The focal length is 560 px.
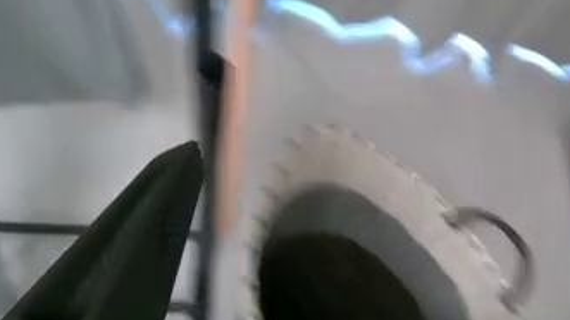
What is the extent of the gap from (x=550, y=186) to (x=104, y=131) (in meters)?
1.048

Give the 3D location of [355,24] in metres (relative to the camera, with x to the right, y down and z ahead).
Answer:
(0.178, -0.337, 1.393)

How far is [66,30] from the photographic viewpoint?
68.0cm

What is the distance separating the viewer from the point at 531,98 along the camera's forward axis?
1440mm

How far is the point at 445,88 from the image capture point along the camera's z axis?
4.612 ft

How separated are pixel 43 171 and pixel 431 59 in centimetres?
92.9

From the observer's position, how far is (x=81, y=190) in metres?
1.165

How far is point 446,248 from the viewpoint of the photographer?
32.40 inches

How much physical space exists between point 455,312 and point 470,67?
30.79 inches

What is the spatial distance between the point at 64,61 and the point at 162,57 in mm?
607

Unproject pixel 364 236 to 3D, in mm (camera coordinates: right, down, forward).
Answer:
(144, 137, 1000)

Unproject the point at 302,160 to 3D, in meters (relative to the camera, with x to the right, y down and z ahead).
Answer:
(0.027, 0.001, 0.828)

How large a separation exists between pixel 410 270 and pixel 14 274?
713 mm

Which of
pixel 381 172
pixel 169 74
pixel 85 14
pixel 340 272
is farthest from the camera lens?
pixel 169 74

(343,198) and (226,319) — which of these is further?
(226,319)

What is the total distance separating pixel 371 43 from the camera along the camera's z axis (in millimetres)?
1423

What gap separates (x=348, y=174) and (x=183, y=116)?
519mm

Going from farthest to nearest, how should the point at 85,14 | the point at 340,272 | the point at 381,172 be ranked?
1. the point at 340,272
2. the point at 381,172
3. the point at 85,14

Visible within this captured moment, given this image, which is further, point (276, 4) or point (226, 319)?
point (276, 4)

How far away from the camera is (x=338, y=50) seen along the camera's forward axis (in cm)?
139.6

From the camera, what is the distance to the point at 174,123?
4.132 ft

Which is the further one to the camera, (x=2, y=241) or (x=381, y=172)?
(x=2, y=241)

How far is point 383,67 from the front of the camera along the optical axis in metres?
1.400
